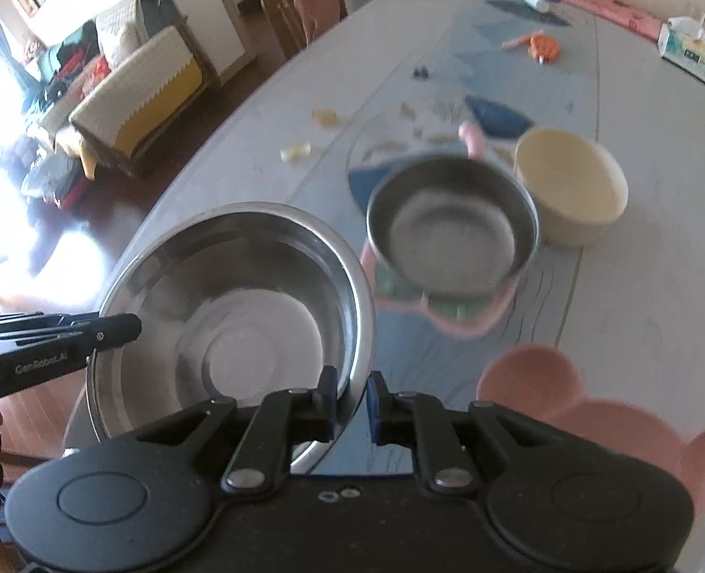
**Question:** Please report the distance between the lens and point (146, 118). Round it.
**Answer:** Approximately 1.45 m

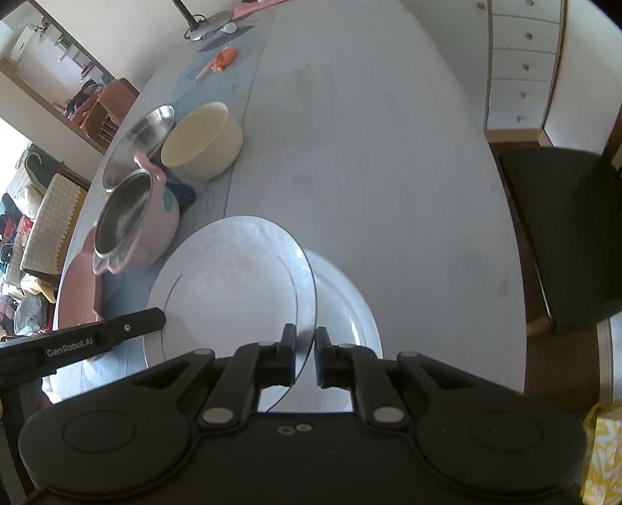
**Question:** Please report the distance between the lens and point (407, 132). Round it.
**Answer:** Approximately 0.28 m

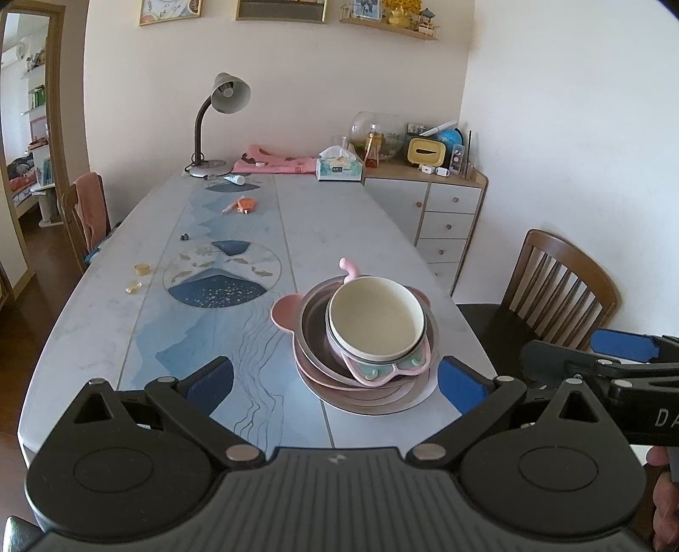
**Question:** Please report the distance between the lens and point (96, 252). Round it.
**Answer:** Approximately 1.02 m

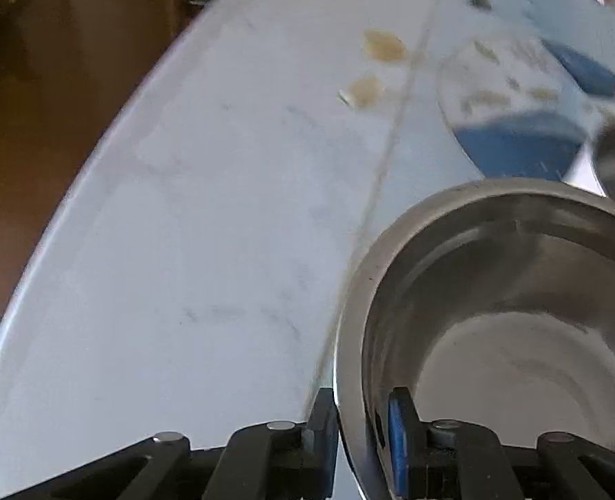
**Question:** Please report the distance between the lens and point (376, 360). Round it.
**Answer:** Approximately 0.16 m

